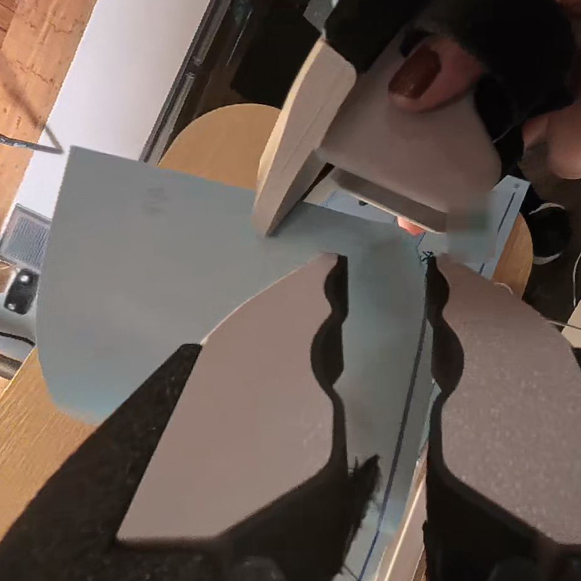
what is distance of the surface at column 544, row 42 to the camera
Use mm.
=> 112 mm
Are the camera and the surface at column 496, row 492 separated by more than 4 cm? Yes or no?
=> yes
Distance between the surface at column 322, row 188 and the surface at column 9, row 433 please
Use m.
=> 0.224 m
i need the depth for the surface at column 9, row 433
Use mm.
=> 294 mm
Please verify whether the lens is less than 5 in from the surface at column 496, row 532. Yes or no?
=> yes
